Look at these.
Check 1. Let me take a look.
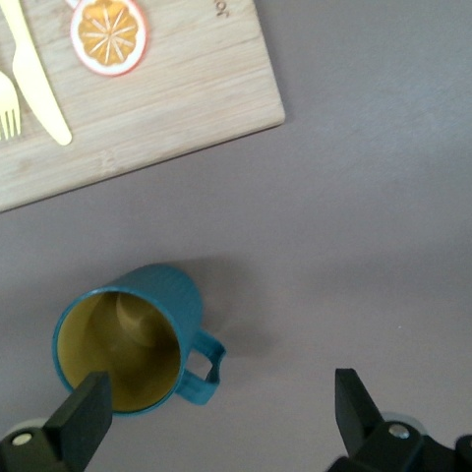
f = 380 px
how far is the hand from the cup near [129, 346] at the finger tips 17.4 cm
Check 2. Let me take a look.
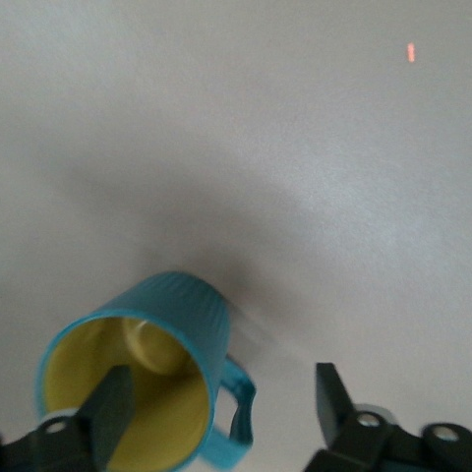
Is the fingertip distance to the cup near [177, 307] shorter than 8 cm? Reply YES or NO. YES
